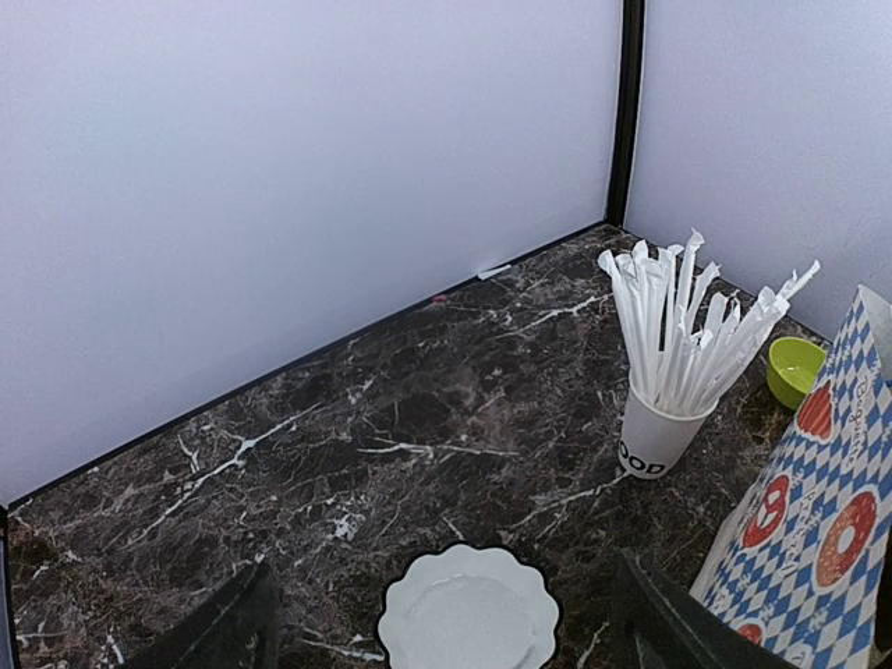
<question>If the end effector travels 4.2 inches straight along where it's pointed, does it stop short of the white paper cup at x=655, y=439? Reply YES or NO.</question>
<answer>YES</answer>
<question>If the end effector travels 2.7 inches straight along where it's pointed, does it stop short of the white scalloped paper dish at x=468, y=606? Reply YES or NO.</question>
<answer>YES</answer>
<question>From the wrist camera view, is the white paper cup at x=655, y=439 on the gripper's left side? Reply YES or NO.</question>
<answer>NO</answer>
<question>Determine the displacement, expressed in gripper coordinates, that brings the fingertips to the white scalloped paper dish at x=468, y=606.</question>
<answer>right by 2.5 centimeters, then down by 25.6 centimeters, then forward by 16.6 centimeters</answer>
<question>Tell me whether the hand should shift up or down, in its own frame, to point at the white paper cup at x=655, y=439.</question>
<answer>down</answer>
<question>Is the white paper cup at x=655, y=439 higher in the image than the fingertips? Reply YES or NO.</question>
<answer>YES</answer>
